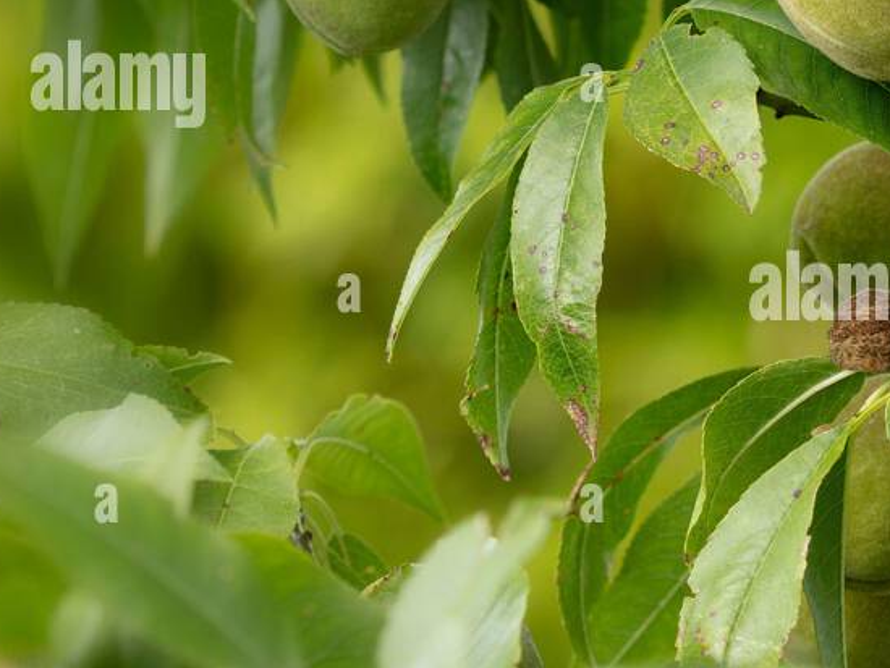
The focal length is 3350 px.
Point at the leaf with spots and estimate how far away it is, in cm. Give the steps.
Position in the image: (565, 253)
Opposite edges: (565, 99), (593, 450)
Apparent size = √((593 − 565)² + (450 − 99)²) = 352 px
True size ≈ 5.7 cm
Depth = focal length × true size ÷ apparent size = 3350 × 5.7 ÷ 352 = 54.2 cm
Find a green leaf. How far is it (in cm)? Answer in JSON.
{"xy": [167, 565], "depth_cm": 40.7}
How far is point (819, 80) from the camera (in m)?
0.55
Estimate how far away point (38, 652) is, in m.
0.42
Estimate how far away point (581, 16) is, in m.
0.68
